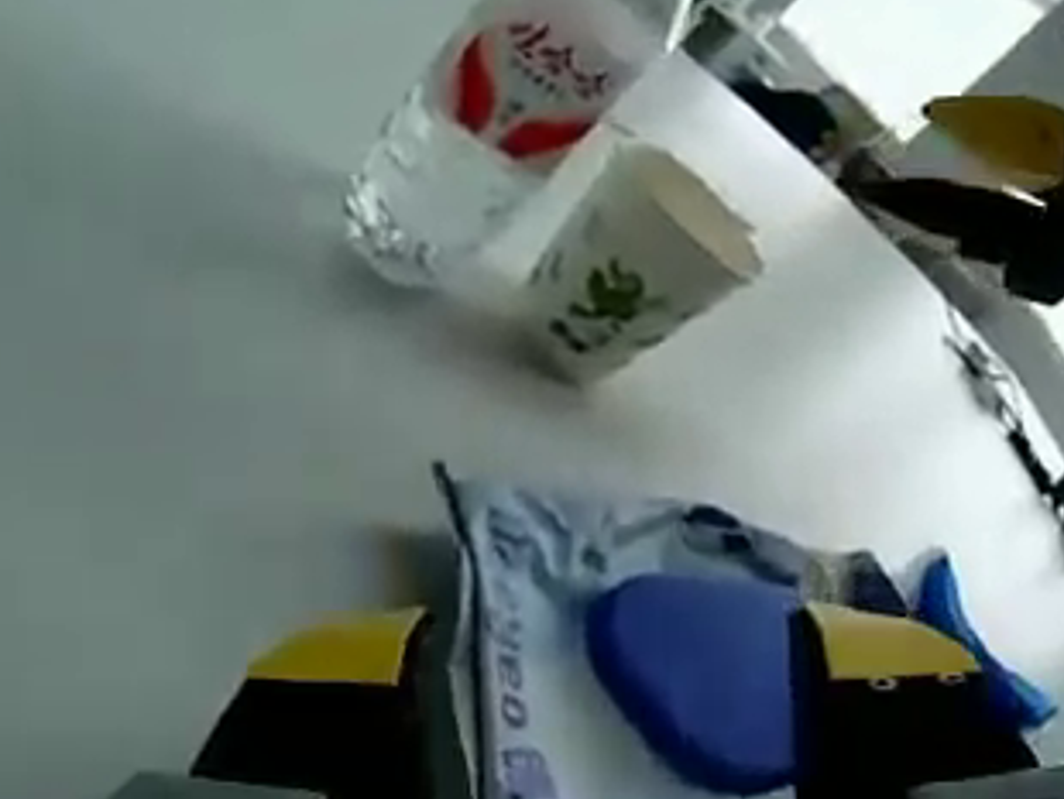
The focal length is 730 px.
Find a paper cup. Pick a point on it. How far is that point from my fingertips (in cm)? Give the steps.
Where the fingertips would meet: pixel (580, 590), depth ≈ 12.4 cm
Paper cup: pixel (646, 252), depth ≈ 25.0 cm
Forward = object depth - fingertip depth = 25.0 - 12.4 = 12.6 cm
Right of the fingertips ≈ 2.1 cm
Down from the fingertips ≈ -7.1 cm
Total distance = √(forward² + right² + down²) = √(12.6² + 2.1² + (-7.1)²) = 14.6 cm
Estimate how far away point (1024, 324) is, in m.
2.38
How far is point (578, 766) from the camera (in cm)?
14.8
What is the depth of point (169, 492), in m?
0.14
